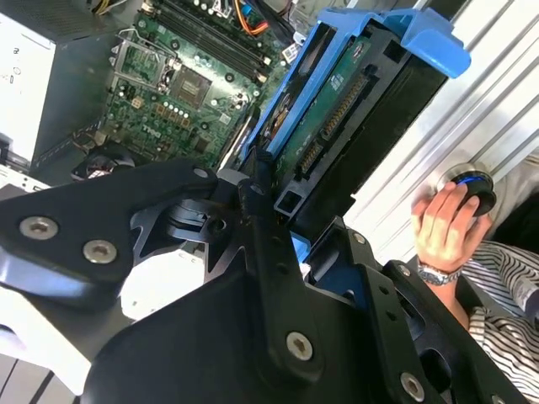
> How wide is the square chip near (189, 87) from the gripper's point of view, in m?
0.042
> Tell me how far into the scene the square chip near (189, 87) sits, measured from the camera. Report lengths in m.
0.429
